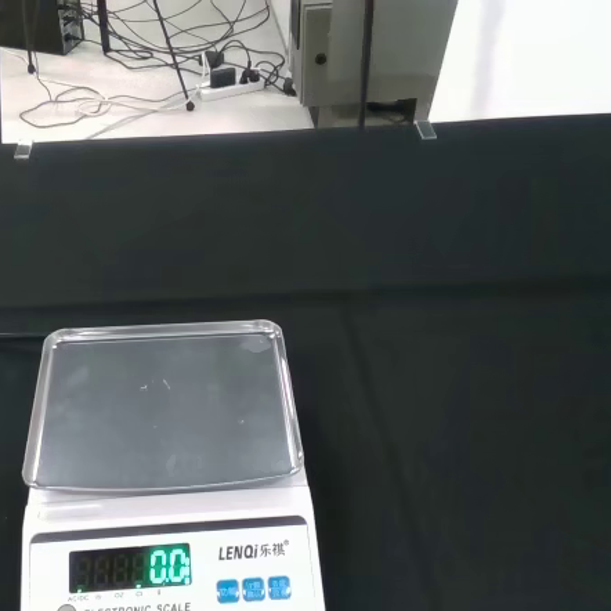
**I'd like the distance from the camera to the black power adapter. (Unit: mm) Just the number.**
3019

